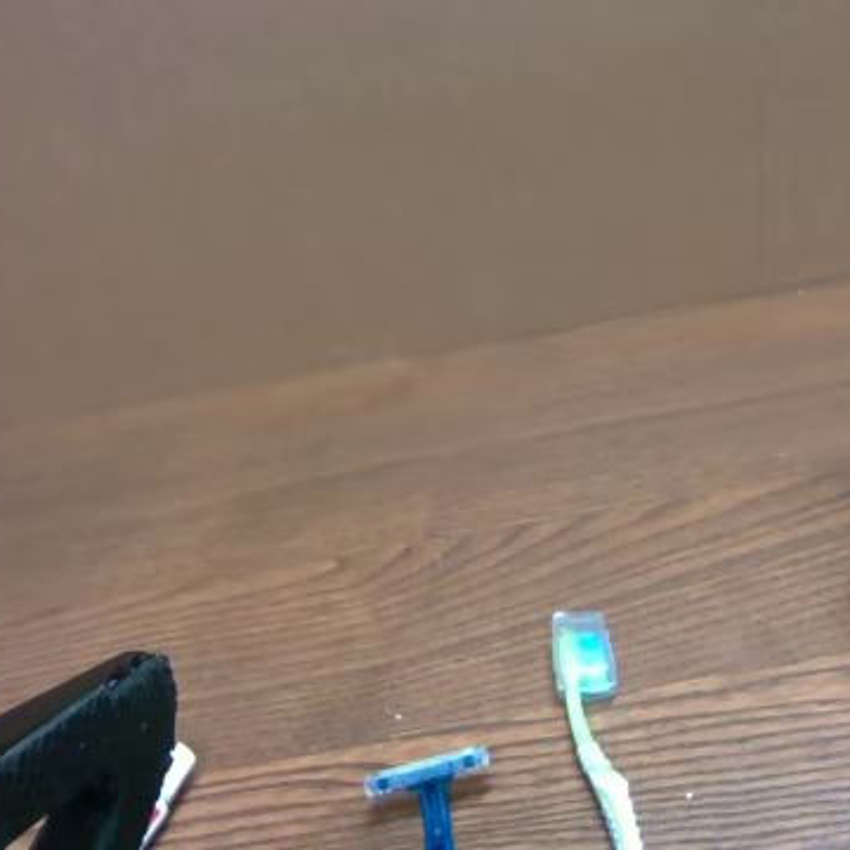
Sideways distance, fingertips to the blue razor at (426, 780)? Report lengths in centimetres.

The lateral move that lines the hand up with the blue razor at (426, 780) is 3.7 cm left.

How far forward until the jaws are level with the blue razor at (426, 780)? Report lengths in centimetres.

In the pointing direction, the distance still to close between the jaws and the blue razor at (426, 780) is 11.0 cm.

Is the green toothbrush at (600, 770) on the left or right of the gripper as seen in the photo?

The green toothbrush at (600, 770) is positioned to the gripper's right.

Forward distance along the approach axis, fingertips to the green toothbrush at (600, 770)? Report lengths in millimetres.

Looking down the gripper's axis, the fingertips are behind the green toothbrush at (600, 770) by 114 mm.

